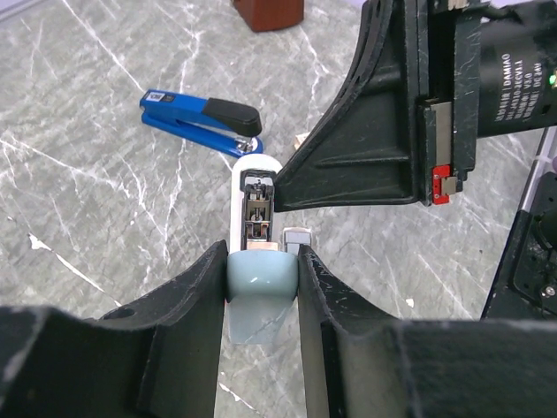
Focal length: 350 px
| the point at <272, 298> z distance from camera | 128 mm |
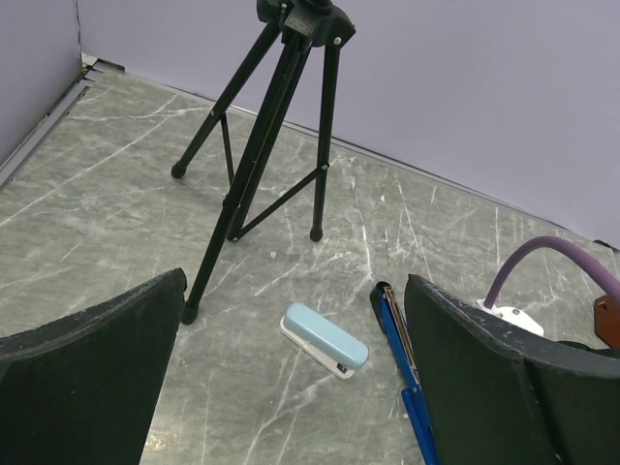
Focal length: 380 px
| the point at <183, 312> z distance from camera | 408 mm |
